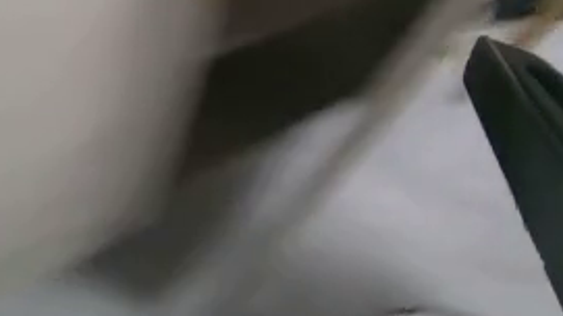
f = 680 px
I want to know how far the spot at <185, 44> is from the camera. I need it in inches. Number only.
17.3
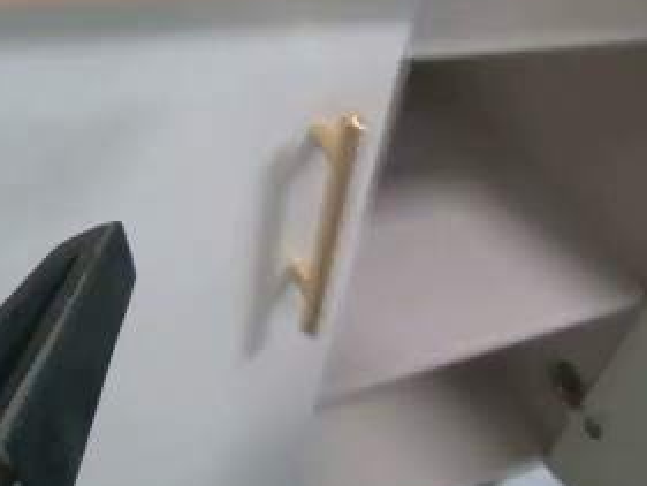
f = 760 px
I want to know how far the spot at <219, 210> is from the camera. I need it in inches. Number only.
14.3
